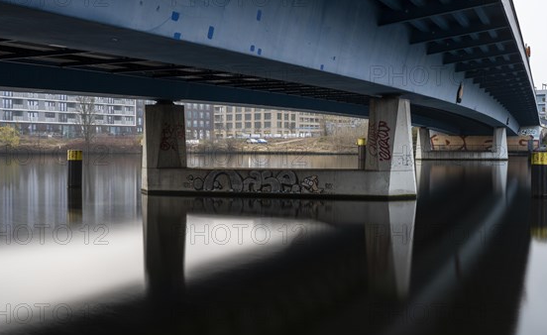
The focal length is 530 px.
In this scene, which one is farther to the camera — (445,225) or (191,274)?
(445,225)

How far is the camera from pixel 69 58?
61.4 ft

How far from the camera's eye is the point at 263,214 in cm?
2147

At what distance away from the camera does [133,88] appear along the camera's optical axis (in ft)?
81.8

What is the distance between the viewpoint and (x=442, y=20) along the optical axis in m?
19.8

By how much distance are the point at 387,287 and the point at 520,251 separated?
5947 mm

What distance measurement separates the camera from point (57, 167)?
59.4m

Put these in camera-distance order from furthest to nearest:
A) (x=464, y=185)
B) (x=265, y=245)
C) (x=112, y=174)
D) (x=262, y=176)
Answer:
(x=112, y=174) → (x=464, y=185) → (x=262, y=176) → (x=265, y=245)

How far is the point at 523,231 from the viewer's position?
17.9m

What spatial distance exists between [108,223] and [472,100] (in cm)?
2656

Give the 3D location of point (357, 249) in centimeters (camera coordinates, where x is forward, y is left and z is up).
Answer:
(1446, -226, -221)

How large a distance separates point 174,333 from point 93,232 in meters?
10.3

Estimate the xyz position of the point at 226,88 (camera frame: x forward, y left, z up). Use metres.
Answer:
(29.54, 2.61, 4.36)

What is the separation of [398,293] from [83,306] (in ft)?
18.8

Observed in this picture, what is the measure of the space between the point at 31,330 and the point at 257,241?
834 centimetres

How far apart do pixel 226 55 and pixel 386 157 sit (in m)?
14.1

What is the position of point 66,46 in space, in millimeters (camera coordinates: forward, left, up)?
(12027, 4672, 2744)

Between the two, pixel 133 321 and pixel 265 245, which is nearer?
pixel 133 321

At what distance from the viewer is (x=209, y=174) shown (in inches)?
1109

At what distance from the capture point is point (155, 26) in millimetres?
10790

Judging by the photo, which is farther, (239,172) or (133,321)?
(239,172)

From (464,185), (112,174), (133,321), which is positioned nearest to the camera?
(133,321)

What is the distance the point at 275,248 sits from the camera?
14.6 m
